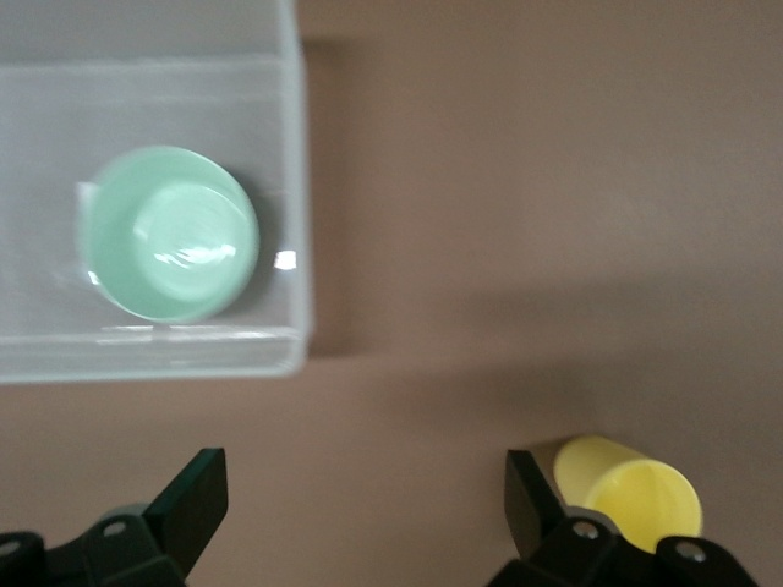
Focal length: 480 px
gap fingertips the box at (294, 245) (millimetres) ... 244
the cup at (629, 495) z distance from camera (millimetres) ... 353
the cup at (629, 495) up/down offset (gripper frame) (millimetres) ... down 102
